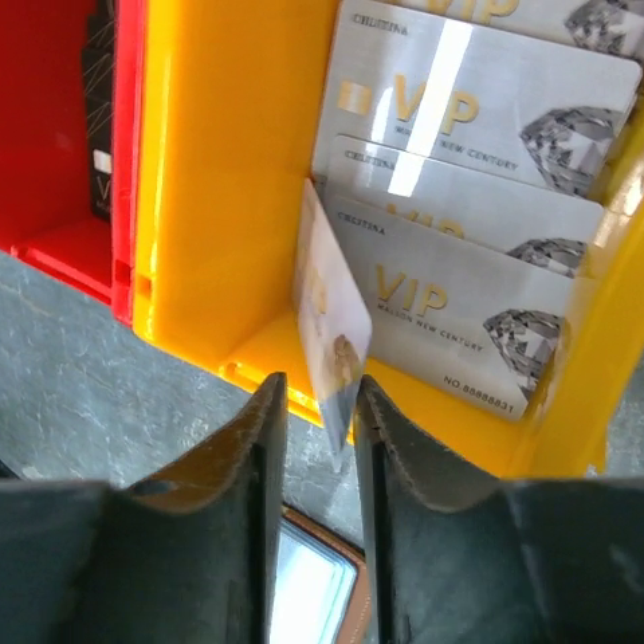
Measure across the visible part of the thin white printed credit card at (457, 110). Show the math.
Actual size ≈ 8.4 cm
Endpoints: (327, 87), (613, 138)
Size in the image = sqrt((613 - 327)^2 + (138 - 87)^2) = 291 px
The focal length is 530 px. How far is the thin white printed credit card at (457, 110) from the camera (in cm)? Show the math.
Depth = focal length * actual size / size in the image = 530 * 8.4 / 291 = 15.3 cm
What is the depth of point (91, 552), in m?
0.033
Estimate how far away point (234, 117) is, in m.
0.139
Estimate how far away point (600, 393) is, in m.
0.096
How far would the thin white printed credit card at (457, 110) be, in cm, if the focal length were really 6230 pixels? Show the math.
Depth = focal length * actual size / size in the image = 6230 * 8.4 / 291 = 179.8 cm
